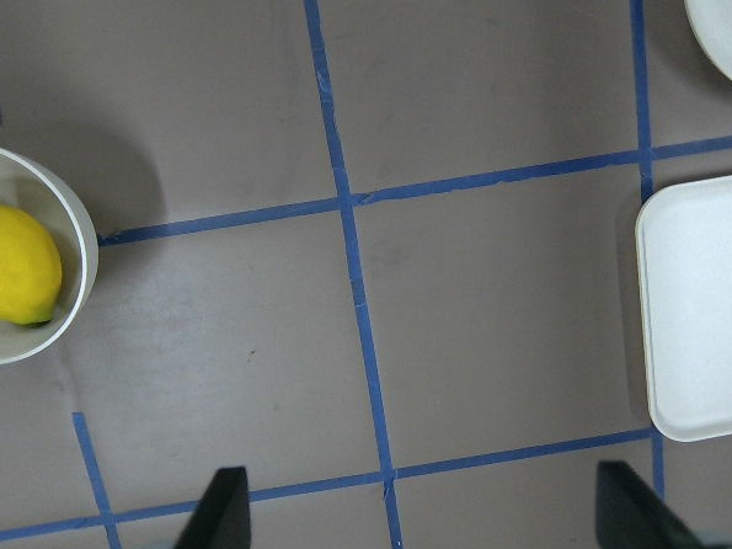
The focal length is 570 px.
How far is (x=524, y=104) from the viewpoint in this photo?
17.00 inches

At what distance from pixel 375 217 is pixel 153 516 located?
0.32 meters

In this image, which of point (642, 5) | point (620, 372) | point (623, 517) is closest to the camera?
point (623, 517)

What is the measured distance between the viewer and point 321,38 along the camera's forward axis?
16.45 inches

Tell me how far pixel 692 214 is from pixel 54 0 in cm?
50.6

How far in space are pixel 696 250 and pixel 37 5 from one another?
533mm

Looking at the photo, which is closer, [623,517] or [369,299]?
[623,517]

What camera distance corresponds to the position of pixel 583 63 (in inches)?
16.78

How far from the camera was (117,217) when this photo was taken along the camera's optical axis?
444 millimetres

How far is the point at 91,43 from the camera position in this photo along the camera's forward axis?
1.363ft

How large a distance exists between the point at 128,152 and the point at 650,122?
400 mm

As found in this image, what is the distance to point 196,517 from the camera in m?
0.12

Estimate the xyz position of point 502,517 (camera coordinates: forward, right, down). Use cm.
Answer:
(51.0, 12.2, 21.8)

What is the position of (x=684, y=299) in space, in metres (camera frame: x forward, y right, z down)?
(0.466, 0.263, 0.021)

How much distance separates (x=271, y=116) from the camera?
0.43 meters

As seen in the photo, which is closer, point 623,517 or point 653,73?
point 623,517

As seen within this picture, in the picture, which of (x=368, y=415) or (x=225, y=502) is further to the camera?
(x=368, y=415)

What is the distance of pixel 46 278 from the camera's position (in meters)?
0.41

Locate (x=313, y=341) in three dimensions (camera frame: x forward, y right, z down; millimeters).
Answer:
(469, -43, 55)

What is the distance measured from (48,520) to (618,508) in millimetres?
517

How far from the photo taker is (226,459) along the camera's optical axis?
0.49 m

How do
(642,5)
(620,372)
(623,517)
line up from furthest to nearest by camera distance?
(620,372)
(642,5)
(623,517)

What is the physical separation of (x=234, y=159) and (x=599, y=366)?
1.126ft
